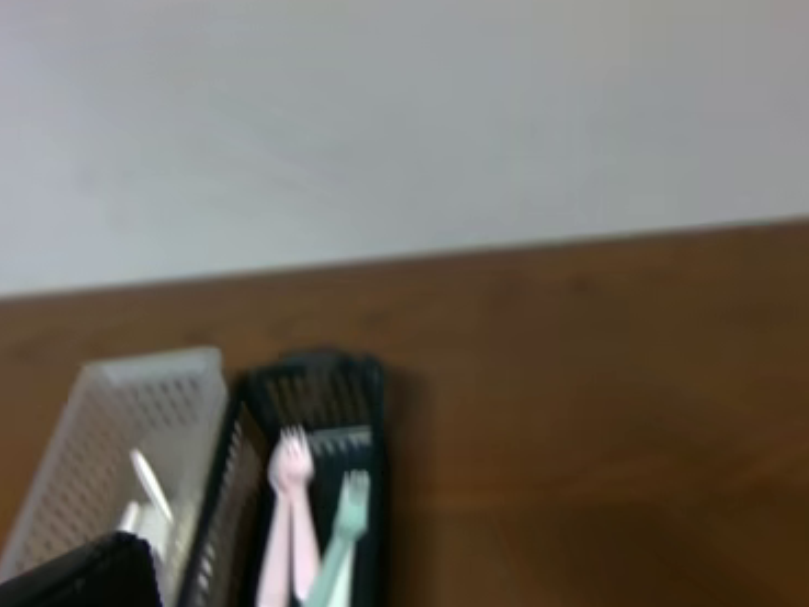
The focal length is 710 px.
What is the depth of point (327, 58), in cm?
65.9
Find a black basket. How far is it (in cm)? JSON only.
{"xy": [316, 393], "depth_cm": 60.9}
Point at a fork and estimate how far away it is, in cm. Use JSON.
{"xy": [349, 522], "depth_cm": 55.9}
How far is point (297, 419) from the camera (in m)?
0.63
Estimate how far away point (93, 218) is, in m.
0.78
